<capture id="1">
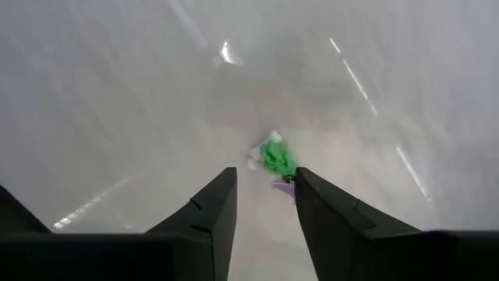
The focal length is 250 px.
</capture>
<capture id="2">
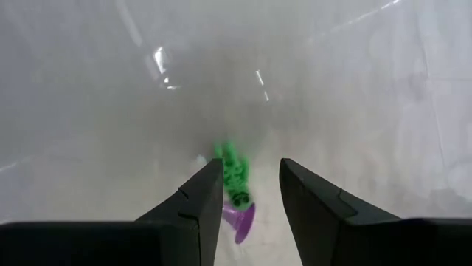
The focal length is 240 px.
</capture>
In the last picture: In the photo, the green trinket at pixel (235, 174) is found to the left of the gripper.
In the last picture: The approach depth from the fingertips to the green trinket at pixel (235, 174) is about 0.8 cm.
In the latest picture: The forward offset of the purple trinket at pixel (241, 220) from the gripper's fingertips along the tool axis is 0.9 cm.
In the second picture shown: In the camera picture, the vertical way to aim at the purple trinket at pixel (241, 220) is down.
